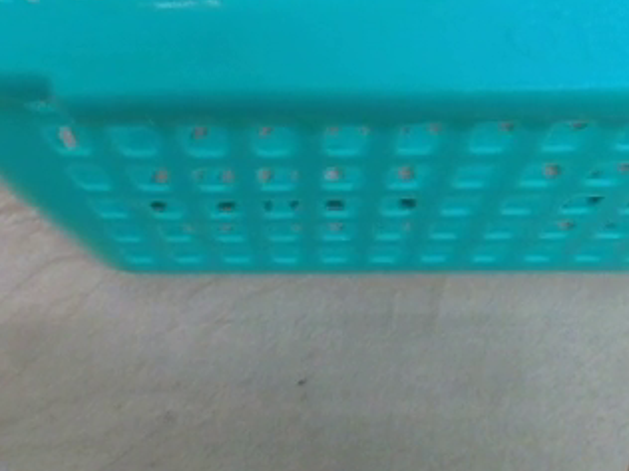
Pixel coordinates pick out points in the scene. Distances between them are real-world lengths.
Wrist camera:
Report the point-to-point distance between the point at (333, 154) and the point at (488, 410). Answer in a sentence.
The vector from the point at (333, 154) to the point at (488, 410) has a length of 7.8cm.

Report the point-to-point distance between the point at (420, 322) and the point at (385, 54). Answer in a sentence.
The vector from the point at (420, 322) to the point at (385, 54) has a length of 10.9cm.

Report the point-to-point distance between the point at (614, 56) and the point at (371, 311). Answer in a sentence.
The vector from the point at (614, 56) to the point at (371, 311) has a length of 11.0cm.

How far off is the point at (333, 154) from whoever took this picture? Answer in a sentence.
The camera is separated from the point at (333, 154) by 11.9cm.

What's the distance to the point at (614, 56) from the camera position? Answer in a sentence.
The camera's distance to the point at (614, 56) comes out to 8.1cm.

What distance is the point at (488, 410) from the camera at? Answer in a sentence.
The camera's distance to the point at (488, 410) comes out to 17.0cm.

